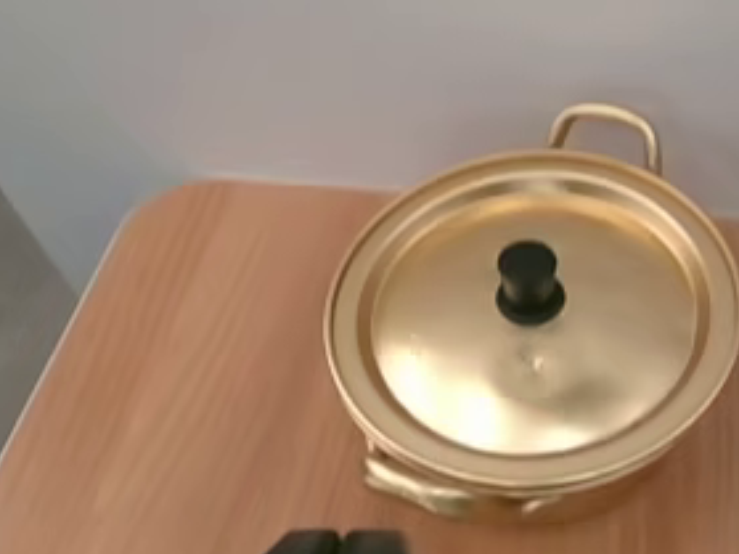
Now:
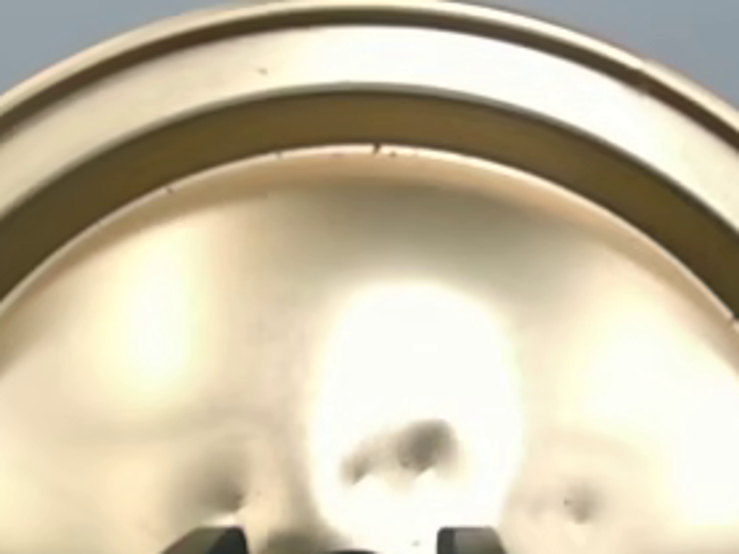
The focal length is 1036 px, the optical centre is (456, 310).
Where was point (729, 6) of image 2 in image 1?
out of view
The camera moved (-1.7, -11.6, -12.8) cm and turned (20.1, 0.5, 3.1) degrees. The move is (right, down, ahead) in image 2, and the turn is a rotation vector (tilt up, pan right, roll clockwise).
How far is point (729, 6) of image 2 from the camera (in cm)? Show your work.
Same point in image 1: out of view, so can't triangulate
Depth ≈ 39.2 cm
